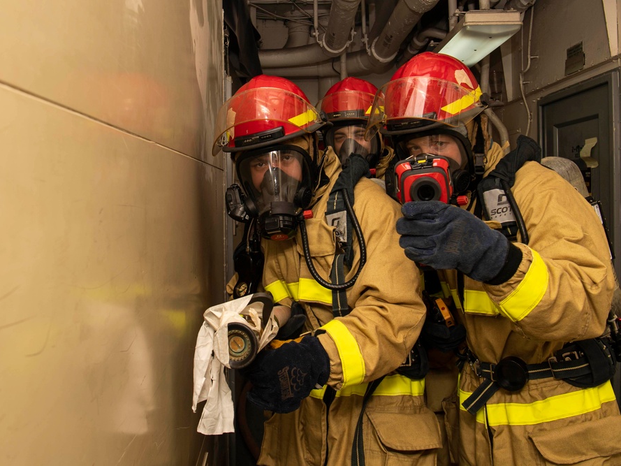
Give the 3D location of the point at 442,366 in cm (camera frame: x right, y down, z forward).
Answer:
(64, 64, 212)

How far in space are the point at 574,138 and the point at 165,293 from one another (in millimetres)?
3218

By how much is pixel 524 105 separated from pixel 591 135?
38.5 inches

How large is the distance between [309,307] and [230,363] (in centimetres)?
66

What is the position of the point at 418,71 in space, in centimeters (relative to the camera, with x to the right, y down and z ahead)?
(44, -65, 179)

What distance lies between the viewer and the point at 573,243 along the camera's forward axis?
1.28 m

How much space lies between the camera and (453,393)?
2.11 m

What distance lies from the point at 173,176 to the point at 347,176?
2.14ft

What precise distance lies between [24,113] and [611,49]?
328cm

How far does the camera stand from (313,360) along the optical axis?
1225 millimetres

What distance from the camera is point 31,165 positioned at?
0.59 metres

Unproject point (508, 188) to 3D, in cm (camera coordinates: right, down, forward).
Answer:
(66, -15, 147)

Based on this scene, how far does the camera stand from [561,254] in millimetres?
1250

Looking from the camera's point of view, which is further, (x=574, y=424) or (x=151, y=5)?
(x=574, y=424)

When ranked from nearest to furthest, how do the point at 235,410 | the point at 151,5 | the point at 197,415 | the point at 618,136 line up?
the point at 151,5
the point at 197,415
the point at 618,136
the point at 235,410

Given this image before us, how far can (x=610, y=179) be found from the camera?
9.16 ft

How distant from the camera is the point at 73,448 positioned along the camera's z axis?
2.32 ft

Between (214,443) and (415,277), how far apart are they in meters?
1.50

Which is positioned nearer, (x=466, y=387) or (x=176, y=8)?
(x=176, y=8)

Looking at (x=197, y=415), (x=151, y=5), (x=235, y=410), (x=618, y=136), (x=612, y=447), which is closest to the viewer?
(x=151, y=5)

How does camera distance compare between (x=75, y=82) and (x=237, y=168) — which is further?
(x=237, y=168)

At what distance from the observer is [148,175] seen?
1.10 meters

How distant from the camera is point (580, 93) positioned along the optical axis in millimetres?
3137
